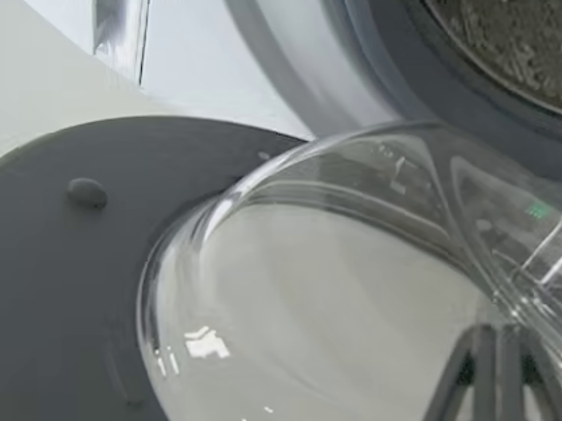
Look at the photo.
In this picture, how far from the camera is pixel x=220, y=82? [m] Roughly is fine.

I'd say 0.57 m.

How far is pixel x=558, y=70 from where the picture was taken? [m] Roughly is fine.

It's about 0.68 m away.

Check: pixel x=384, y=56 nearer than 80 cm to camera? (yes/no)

yes

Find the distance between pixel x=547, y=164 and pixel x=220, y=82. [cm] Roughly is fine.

~26 cm

